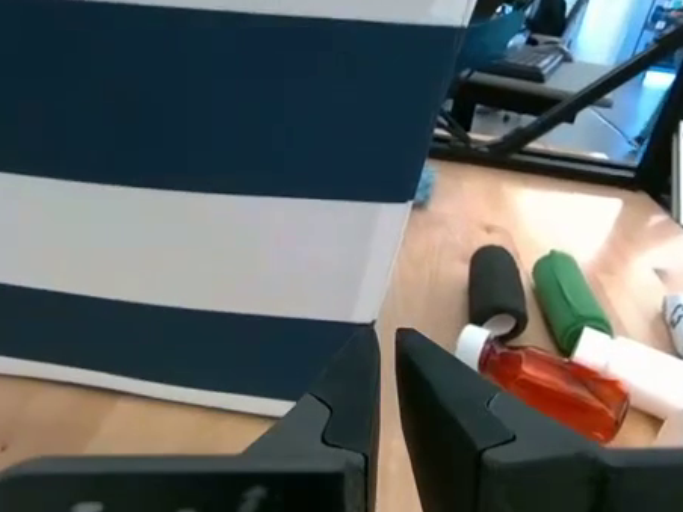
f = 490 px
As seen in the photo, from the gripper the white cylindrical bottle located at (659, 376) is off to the right.
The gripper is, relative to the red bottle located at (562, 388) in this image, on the left.
